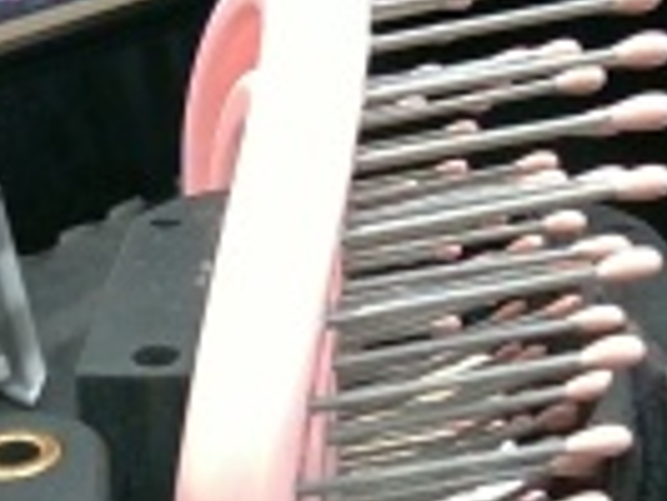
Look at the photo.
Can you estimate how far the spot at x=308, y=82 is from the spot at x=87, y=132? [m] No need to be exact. 2.38 m
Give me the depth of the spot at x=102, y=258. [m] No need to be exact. 2.36 m
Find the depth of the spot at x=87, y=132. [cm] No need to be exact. 239 cm
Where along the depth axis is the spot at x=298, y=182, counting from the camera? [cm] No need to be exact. 8 cm
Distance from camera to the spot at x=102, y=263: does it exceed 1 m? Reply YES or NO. YES
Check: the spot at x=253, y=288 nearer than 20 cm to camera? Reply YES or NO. YES
